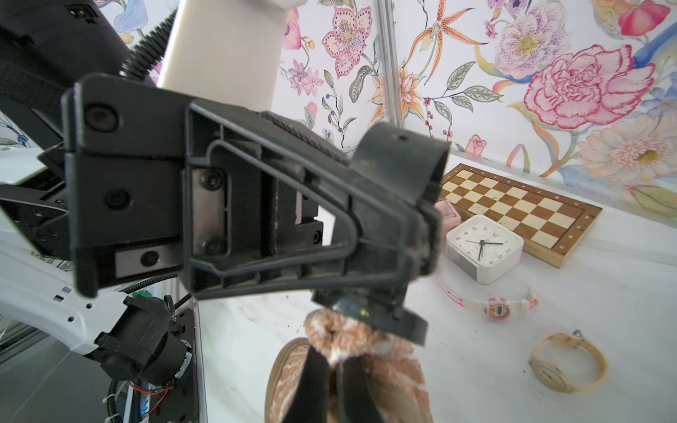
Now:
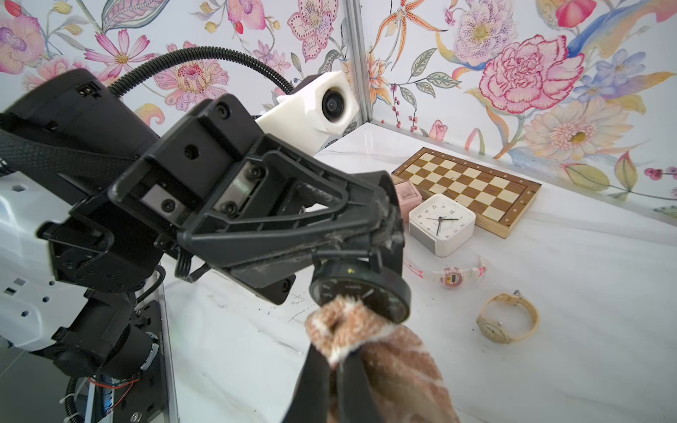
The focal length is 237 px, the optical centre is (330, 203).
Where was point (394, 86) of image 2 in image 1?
[427, 100]
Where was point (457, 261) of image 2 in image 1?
[502, 290]
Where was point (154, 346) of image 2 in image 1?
[188, 355]
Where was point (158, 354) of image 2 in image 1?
[191, 363]
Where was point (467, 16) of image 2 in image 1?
[511, 28]
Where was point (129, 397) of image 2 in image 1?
[163, 405]
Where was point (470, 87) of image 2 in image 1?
[513, 101]
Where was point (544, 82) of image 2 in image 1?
[604, 95]
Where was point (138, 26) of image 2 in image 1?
hidden
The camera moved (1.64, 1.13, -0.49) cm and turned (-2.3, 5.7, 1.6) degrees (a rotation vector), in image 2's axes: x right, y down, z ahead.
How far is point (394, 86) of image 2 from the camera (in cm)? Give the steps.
Match in image 1: (427, 100)
Lens distortion: small, but non-square pixels can throw off triangulation
Estimated depth ≈ 72.3 cm
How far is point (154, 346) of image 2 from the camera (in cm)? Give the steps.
Match in image 1: (188, 355)
Lens distortion: small, but non-square pixels can throw off triangulation
Estimated depth ≈ 39.1 cm
